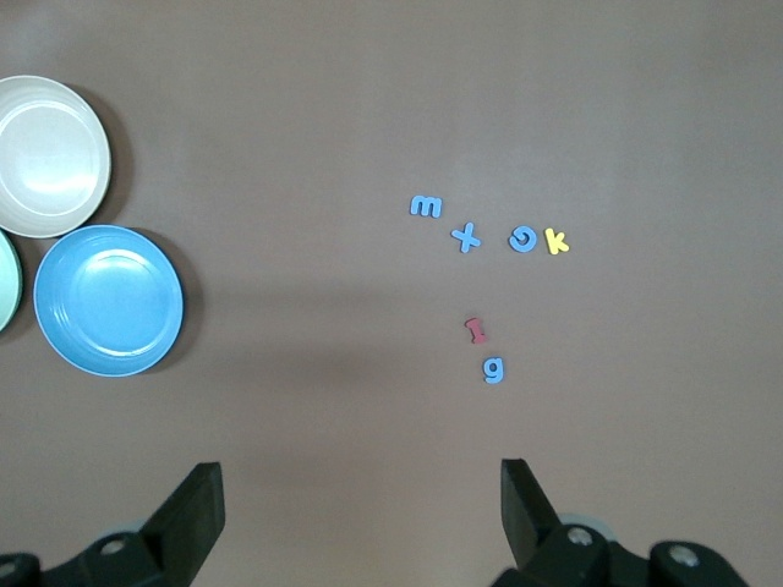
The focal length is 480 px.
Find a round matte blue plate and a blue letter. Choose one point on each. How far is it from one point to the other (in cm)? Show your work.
Round matte blue plate: pixel (107, 292), depth ≈ 62.4 cm
Blue letter: pixel (422, 204), depth ≈ 59.4 cm
Gap across the image ≈ 43.2 cm
Depth gap = 62.4 - 59.4 = 3.0 cm
Total distance = √(gap across the image² + depth gap²) = √(43.2² + 3.0²) = 43.3 cm
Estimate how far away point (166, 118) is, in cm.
60.0
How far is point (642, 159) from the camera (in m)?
0.574
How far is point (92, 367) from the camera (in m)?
0.624
